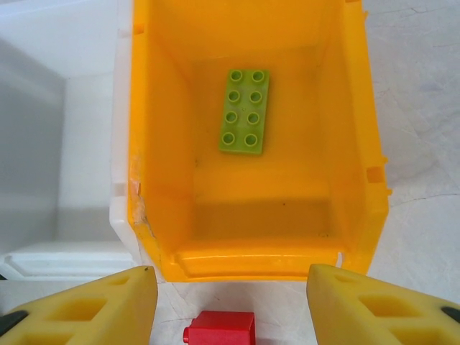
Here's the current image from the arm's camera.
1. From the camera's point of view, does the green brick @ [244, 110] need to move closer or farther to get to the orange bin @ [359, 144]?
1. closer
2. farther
1
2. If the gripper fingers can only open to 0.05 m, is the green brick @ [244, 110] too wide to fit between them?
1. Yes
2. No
2
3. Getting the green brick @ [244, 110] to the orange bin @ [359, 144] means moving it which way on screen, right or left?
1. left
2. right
2
